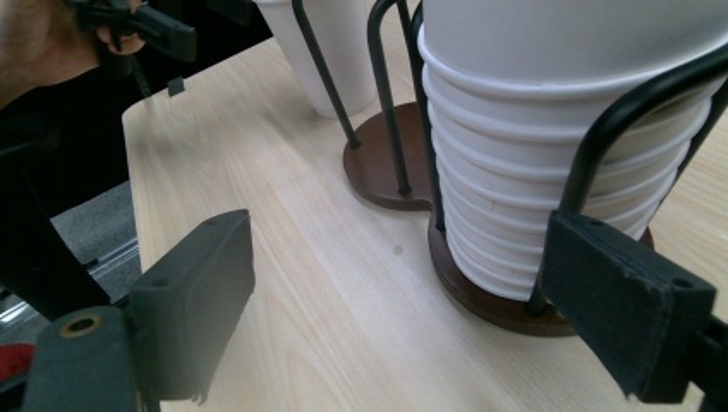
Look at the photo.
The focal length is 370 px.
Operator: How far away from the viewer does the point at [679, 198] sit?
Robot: 201 mm
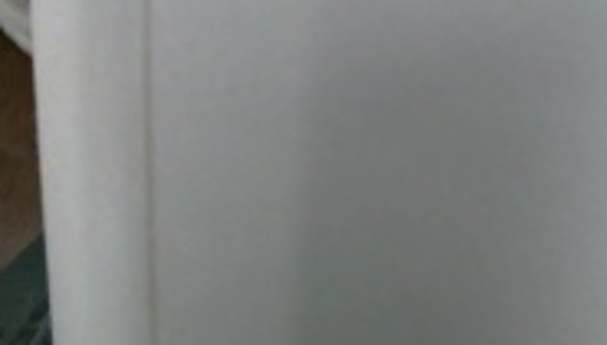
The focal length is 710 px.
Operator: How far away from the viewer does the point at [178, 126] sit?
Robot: 52 mm
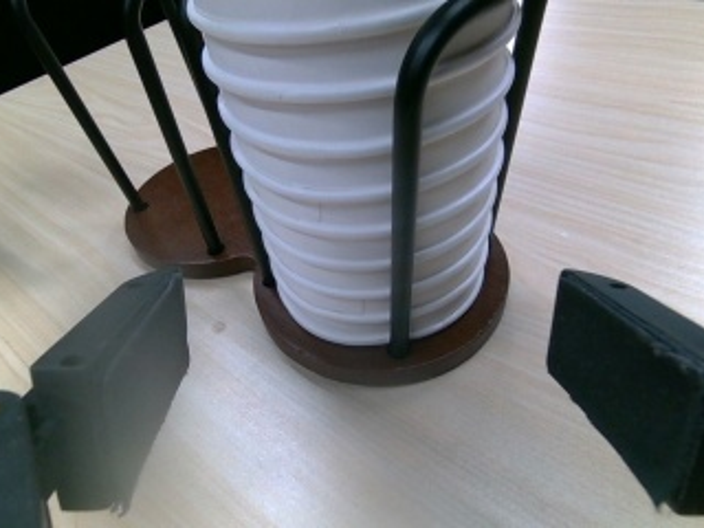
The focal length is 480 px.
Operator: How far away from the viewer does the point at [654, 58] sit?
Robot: 339 mm
